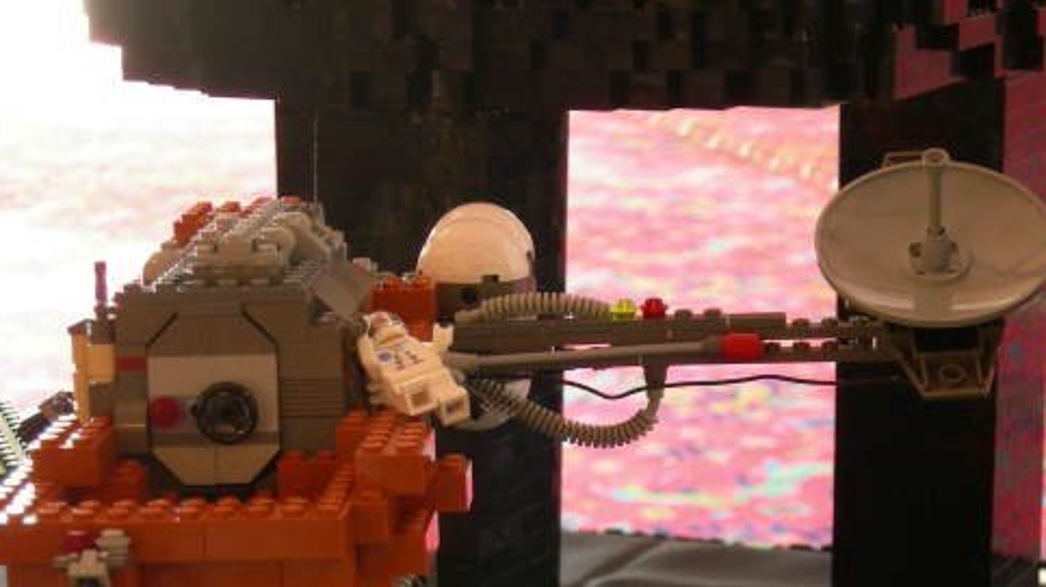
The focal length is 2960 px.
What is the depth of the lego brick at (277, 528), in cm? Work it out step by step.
Edge pixels: (204, 527), (351, 527)
Actual size ~ 3.4 cm
Size in the image = 351 - 204 = 147 px
Distance = focal length * actual size / size in the image = 2960 * 3.4 / 147 = 68.5 cm
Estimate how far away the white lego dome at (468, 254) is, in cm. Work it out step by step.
Edge pixels: (417, 272), (529, 232)
Actual size ~ 3.3 cm
Size in the image = sqrt((529 - 417)**2 + (272 - 232)**2) = 119 px
Distance = focal length * actual size / size in the image = 2960 * 3.3 / 119 = 82.1 cm
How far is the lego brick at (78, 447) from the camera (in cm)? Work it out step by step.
Edge pixels: (29, 452), (115, 452)
Actual size ~ 2.1 cm
Size in the image = 115 - 29 = 86 px
Distance = focal length * actual size / size in the image = 2960 * 2.1 / 86 = 72.3 cm
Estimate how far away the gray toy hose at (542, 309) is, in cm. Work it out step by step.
Edge pixels: (458, 312), (612, 306)
Actual size ~ 4.1 cm
Size in the image = sqrt((612 - 458)**2 + (312 - 306)**2) = 154 px
Distance = focal length * actual size / size in the image = 2960 * 4.1 / 154 = 78.8 cm
